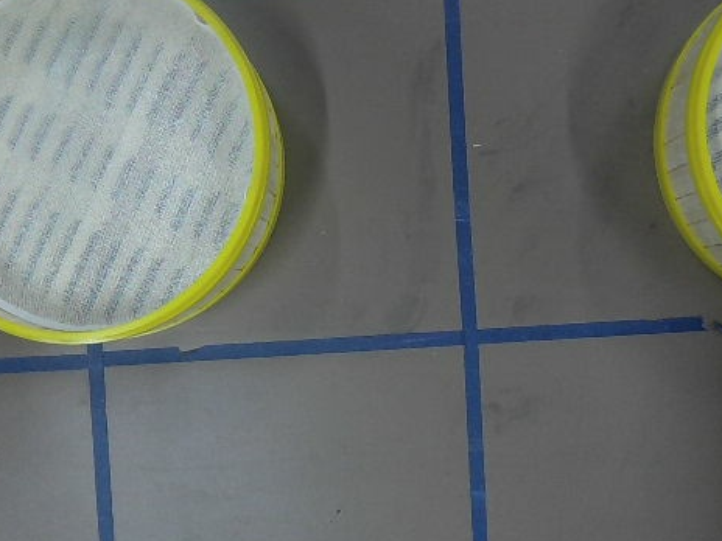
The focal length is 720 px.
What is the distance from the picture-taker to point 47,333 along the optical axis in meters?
0.417

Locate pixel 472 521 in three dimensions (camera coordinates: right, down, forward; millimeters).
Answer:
(73, 165, 460)

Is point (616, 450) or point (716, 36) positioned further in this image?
point (616, 450)

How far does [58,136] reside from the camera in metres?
0.455

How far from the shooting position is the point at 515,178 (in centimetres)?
46.4

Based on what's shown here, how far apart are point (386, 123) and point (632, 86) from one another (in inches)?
6.39

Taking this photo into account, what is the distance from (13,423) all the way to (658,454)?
42.1cm

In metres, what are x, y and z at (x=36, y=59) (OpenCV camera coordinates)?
(-0.192, -0.125, 0.452)

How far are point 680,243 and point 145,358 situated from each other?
0.357m

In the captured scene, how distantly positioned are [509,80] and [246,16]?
0.570 ft

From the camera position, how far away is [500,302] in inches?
18.22

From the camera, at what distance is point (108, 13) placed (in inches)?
17.48

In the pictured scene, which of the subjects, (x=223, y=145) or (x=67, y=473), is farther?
(x=67, y=473)

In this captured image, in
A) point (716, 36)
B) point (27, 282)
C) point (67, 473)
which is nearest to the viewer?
point (716, 36)

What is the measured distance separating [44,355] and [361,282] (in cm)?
21.0

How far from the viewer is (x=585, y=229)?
1.512ft

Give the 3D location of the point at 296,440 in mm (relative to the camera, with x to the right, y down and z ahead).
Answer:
(-42, 111, 470)

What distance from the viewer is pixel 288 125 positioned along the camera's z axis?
0.474 m

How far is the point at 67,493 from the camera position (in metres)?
0.479

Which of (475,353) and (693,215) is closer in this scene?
(693,215)

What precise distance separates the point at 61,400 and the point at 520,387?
298mm

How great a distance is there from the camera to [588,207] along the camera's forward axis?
461 mm

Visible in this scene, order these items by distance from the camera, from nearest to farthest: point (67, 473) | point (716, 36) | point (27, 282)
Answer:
point (716, 36) → point (27, 282) → point (67, 473)
